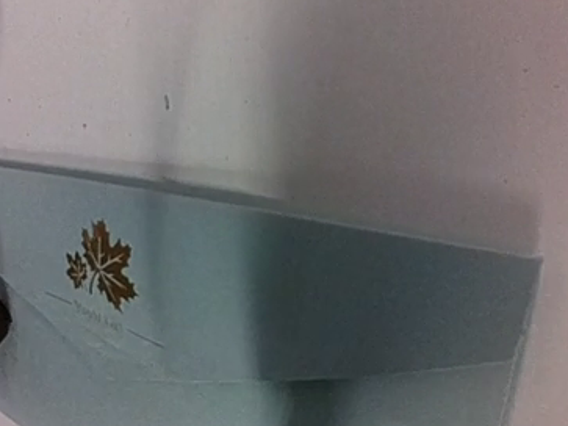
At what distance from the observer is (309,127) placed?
4.07 inches

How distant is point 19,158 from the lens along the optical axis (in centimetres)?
15.8

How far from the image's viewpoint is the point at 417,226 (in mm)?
96

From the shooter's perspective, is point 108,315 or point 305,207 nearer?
point 305,207

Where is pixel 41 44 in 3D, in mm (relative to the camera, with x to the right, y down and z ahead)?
(-71, -50, 142)

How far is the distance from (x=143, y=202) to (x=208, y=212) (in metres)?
0.02

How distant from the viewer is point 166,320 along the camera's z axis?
5.31 inches

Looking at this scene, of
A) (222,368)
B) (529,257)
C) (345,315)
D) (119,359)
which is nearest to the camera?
(529,257)

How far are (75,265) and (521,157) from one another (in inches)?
4.89

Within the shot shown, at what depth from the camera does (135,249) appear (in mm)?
136

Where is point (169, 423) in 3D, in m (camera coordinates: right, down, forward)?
(-0.033, 0.060, 0.144)

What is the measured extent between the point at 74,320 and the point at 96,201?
1.71 inches

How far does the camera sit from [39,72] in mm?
145

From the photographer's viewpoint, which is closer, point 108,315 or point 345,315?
point 345,315

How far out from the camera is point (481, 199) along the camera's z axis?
0.09 m

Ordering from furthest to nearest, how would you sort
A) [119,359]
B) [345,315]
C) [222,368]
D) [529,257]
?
[119,359] > [222,368] > [345,315] > [529,257]

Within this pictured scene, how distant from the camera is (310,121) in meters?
0.10

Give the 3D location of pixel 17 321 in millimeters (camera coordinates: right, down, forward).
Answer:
(-98, 40, 180)

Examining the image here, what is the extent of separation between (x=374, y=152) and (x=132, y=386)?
10.2 cm

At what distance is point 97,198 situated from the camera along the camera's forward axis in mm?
139

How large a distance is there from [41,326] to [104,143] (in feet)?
0.25
